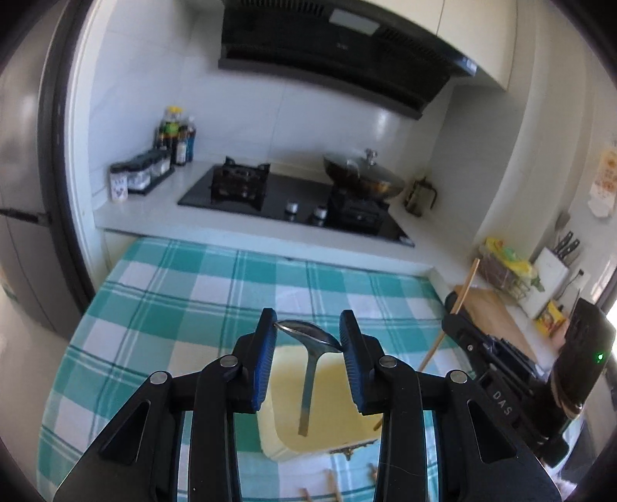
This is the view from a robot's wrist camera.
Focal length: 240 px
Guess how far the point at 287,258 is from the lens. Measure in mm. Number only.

599

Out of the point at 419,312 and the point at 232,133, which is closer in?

point at 419,312

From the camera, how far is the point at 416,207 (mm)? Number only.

1063

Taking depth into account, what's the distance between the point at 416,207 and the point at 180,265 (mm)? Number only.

1039

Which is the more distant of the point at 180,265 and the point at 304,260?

point at 304,260

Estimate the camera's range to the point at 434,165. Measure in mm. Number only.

1003

